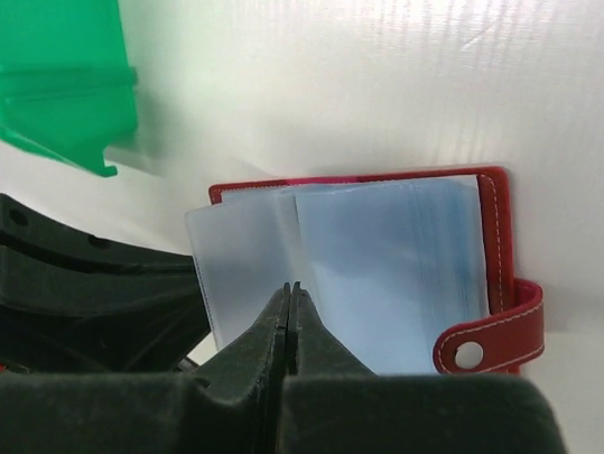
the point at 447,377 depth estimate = 3.4 cm
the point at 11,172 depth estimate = 45.8 cm
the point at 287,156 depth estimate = 20.9 cm
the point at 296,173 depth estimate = 20.8 cm
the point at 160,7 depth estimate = 23.4 cm
